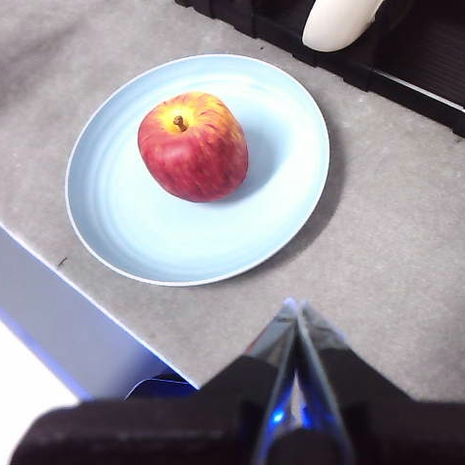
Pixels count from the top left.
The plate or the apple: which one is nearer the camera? The apple.
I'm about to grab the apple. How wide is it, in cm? 6.8 centimeters.
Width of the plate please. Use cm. 19.8 centimeters.
